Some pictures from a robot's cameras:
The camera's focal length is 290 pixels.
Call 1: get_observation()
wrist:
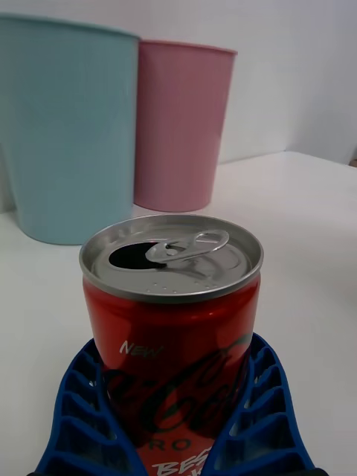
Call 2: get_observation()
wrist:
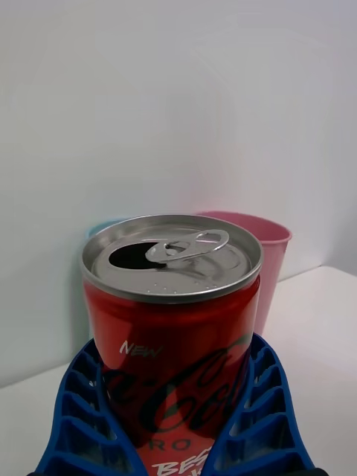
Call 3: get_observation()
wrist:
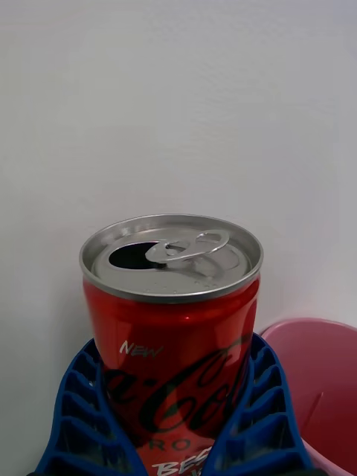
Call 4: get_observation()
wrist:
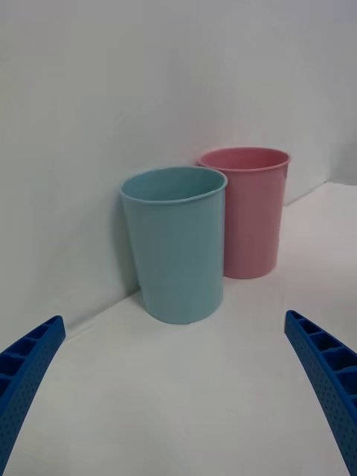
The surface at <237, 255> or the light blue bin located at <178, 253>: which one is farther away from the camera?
surface at <237, 255>

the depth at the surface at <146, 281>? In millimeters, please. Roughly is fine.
472

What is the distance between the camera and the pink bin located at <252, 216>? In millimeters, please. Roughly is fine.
512

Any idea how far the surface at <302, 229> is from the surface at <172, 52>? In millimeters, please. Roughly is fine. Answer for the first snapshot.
302

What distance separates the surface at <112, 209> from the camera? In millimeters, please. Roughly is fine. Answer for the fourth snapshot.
485

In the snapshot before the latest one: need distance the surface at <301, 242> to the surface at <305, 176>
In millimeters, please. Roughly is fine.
64

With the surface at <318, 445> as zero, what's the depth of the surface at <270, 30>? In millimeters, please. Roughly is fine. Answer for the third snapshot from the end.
107

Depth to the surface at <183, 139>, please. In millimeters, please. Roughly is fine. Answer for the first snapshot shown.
403

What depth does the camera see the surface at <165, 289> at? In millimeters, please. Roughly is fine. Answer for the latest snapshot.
459

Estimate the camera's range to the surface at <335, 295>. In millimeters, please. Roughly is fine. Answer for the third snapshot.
340

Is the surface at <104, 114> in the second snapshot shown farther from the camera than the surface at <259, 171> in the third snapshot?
yes

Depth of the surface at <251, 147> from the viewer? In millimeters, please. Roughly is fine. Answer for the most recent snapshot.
600

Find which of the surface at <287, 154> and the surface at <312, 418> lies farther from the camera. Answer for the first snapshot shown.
surface at <287, 154>

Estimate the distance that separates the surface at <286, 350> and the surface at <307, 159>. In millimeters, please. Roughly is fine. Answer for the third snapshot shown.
202

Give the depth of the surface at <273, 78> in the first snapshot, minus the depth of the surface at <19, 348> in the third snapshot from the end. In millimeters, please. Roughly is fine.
300

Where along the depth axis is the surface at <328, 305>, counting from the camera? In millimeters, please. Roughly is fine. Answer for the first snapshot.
293

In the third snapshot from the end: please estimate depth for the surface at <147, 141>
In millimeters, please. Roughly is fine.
413

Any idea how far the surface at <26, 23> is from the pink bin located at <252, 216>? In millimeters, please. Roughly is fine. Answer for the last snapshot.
410

